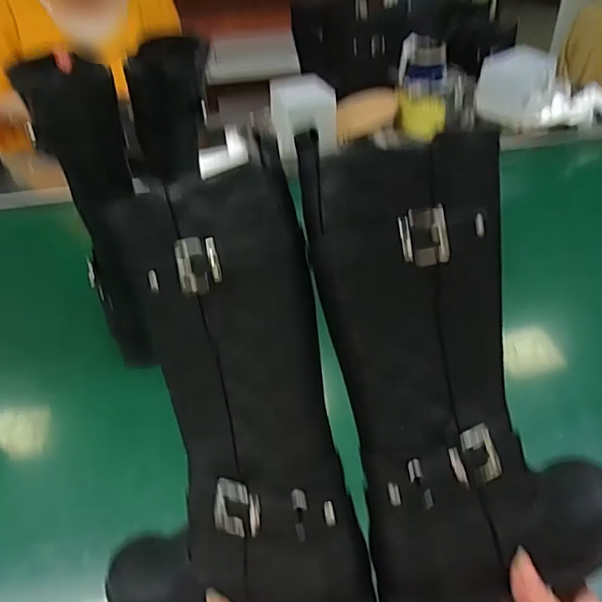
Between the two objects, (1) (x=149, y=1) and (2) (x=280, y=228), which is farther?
(1) (x=149, y=1)

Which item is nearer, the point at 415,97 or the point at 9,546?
the point at 9,546

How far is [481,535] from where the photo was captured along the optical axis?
307 mm

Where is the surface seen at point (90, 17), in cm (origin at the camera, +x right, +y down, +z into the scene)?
(-45.6, -61.6, 115.3)

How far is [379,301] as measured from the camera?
0.300 metres

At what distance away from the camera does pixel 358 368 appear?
310 mm

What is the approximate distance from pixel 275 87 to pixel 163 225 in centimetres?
80.8

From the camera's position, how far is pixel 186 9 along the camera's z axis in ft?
7.474

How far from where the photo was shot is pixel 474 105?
1137 mm

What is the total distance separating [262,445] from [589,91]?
1163 mm

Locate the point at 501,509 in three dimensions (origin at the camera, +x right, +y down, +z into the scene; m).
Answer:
(0.118, 0.122, 0.312)

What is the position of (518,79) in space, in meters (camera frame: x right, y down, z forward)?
(0.442, -0.451, 1.079)

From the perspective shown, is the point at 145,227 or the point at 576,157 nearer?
the point at 145,227

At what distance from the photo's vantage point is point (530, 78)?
1.073 m

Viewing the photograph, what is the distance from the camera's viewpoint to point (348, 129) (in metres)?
1.115

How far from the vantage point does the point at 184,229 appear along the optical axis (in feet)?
1.013

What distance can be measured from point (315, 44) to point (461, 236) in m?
1.265

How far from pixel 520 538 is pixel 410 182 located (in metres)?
0.217

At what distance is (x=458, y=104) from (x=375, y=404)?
962 millimetres

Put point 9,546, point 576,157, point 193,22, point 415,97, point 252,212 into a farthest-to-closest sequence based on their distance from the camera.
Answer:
point 193,22 → point 576,157 → point 415,97 → point 9,546 → point 252,212

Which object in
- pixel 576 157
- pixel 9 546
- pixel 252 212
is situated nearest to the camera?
pixel 252 212

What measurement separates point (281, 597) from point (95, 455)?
13.84 inches

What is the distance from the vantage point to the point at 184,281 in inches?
12.11
